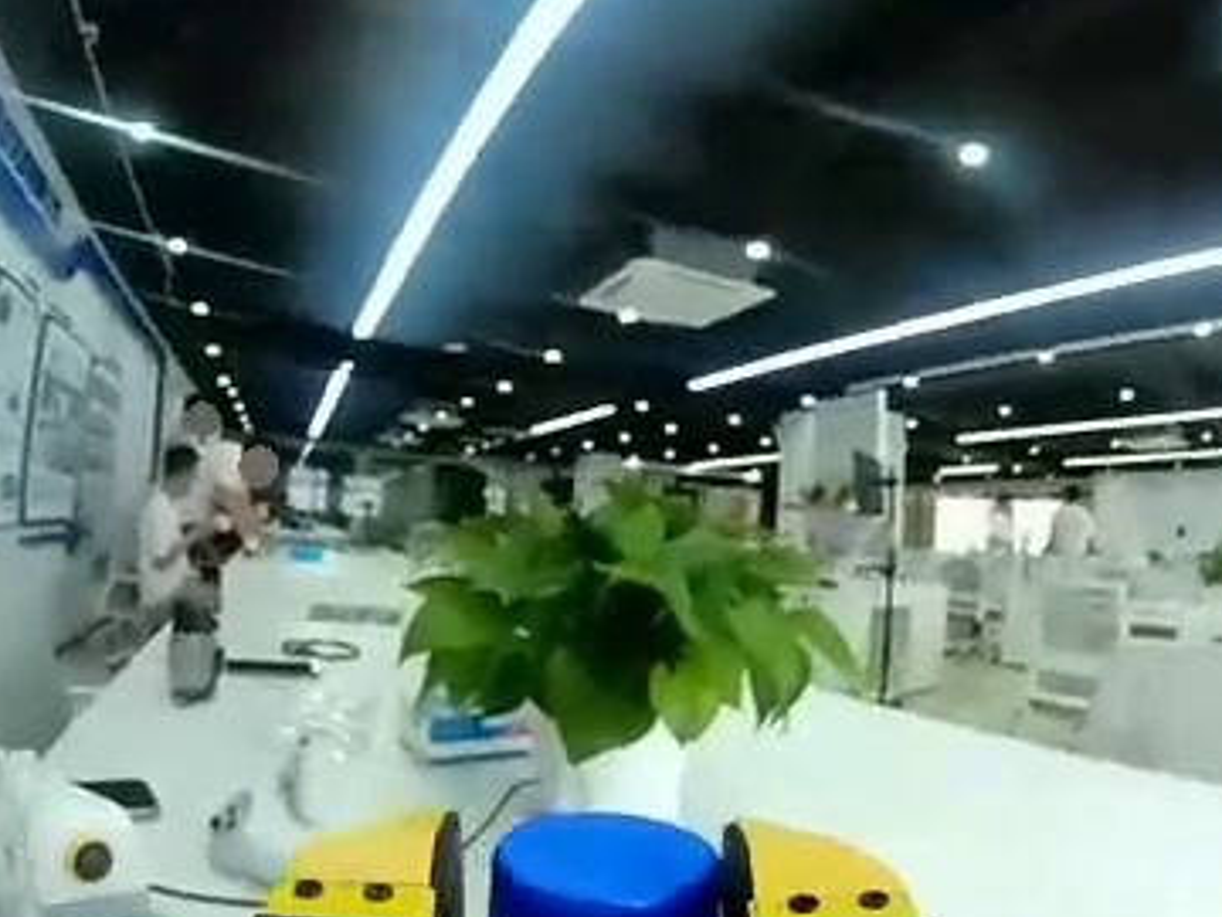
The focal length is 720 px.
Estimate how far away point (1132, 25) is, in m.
1.605
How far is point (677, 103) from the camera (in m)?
2.693
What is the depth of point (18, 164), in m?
2.238
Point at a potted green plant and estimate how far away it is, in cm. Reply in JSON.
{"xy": [629, 619], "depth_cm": 52.1}
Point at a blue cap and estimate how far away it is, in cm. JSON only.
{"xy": [602, 894], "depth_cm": 9.0}
